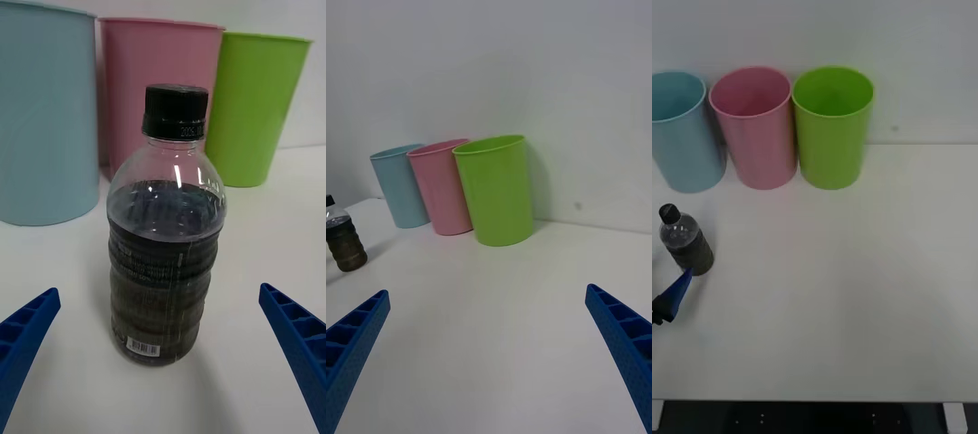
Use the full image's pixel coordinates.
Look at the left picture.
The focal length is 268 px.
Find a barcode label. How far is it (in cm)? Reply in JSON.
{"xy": [144, 347], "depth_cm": 17.9}
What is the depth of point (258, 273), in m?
0.29
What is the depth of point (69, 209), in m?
0.34
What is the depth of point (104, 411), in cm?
16.7
